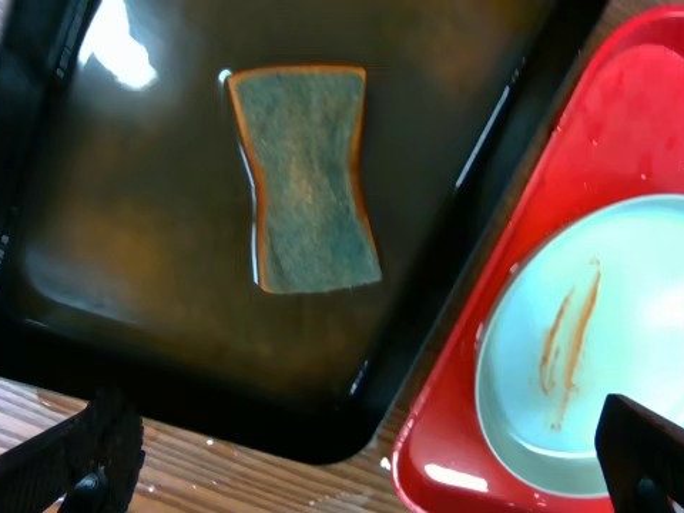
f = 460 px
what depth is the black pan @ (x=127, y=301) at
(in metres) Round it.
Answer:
0.22m
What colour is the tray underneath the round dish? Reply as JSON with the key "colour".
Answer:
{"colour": "red"}
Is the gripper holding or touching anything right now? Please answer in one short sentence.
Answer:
No, the gripper doesn't appear to be holding anything.
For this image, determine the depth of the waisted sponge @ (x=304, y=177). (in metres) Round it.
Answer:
0.19m
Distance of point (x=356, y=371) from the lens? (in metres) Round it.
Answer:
0.25m
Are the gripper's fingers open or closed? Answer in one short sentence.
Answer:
The gripper is open, with its two fingers spread wide apart.
